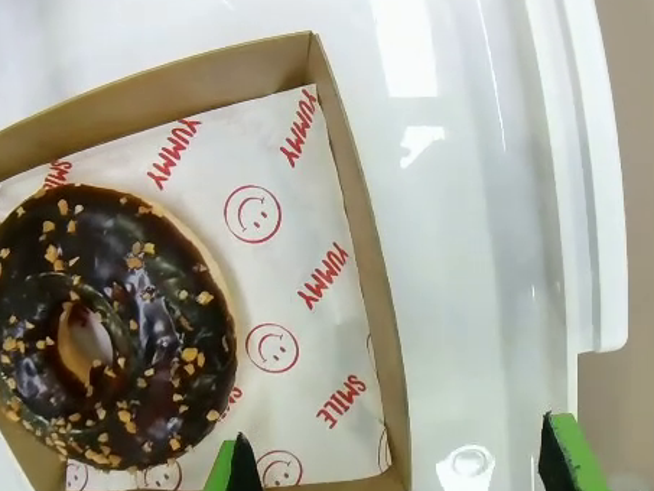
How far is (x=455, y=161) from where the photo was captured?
0.15 metres

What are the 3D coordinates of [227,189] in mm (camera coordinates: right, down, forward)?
(-30, -17, 154)

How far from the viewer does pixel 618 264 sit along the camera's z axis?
0.13 metres

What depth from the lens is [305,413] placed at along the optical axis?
0.557 feet

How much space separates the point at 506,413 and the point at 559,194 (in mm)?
80

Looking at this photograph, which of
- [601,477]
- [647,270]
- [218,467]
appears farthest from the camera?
[647,270]

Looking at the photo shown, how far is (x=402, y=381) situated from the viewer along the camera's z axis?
14.4 cm

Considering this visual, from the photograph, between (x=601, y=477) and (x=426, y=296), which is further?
(x=426, y=296)

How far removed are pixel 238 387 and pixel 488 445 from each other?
9.0cm

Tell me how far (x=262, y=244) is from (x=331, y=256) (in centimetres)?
2.1

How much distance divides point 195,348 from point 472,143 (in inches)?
3.79

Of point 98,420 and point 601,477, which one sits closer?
point 601,477

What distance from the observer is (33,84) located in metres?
0.15

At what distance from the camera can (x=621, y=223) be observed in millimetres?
125

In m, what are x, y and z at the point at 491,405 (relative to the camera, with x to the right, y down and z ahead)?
(0.055, 0.053, 0.165)

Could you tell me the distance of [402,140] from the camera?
14.7 centimetres

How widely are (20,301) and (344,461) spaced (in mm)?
113

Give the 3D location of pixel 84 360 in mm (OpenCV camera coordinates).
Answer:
(-77, 35, 151)

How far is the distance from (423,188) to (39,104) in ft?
0.42

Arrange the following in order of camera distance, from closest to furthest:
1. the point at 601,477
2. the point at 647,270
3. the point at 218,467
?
the point at 601,477 → the point at 218,467 → the point at 647,270

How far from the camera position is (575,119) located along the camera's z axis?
12.3 centimetres

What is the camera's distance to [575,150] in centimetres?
12.5
